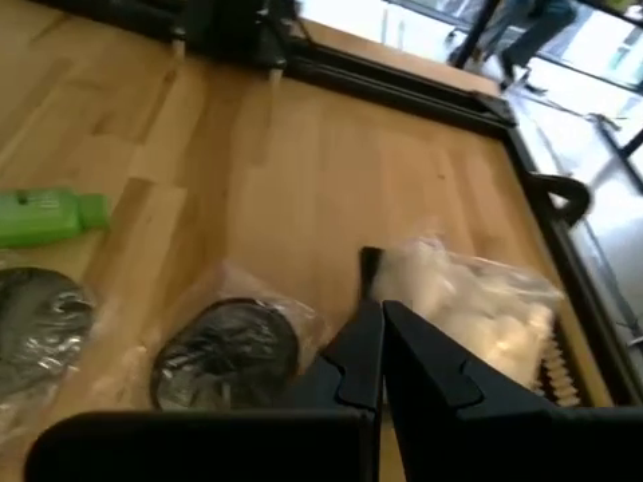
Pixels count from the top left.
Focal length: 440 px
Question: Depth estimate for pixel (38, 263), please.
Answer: About 28.0 cm from the camera.

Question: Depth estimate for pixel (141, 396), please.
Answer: About 24.7 cm from the camera.

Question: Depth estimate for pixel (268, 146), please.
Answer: About 42.5 cm from the camera.

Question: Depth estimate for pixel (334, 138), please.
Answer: About 46.6 cm from the camera.

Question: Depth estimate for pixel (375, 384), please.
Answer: About 6.4 cm from the camera.

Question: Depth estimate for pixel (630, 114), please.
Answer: About 321.4 cm from the camera.

